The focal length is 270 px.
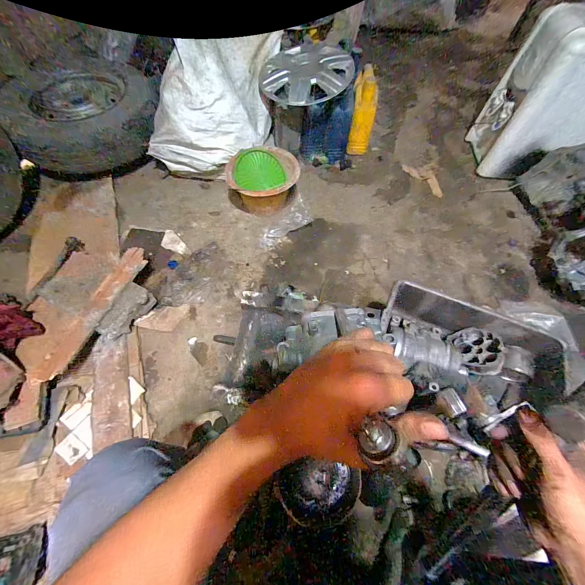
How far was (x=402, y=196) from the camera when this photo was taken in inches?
45.03

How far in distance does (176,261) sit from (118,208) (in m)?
0.36

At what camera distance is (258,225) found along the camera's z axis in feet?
3.37

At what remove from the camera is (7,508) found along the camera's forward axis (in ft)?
1.98

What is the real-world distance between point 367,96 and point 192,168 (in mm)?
745

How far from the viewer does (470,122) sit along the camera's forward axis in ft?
4.38

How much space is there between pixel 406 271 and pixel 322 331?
0.78 metres

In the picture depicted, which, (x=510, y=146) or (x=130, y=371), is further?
(x=510, y=146)

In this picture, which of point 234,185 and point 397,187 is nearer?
point 234,185

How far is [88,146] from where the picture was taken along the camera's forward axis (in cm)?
108.2

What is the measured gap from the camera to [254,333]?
1.463ft

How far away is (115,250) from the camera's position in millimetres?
947

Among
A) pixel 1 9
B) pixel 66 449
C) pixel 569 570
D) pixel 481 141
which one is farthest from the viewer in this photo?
pixel 481 141

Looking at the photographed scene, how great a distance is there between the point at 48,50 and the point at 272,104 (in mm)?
787

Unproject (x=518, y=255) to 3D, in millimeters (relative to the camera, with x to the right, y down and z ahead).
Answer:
(815, -132, 991)

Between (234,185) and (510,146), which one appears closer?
(234,185)

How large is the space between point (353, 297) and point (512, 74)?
3.392ft

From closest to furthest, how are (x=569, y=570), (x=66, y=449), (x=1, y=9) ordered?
(x=569, y=570) < (x=66, y=449) < (x=1, y=9)

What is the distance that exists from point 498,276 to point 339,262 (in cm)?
55.4

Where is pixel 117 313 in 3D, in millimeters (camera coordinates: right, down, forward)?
(-487, 57, 764)

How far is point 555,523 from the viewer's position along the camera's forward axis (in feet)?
0.81

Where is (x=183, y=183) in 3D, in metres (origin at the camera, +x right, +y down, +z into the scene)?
(-0.448, -0.448, 1.125)

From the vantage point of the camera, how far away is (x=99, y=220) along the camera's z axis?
99.7 centimetres
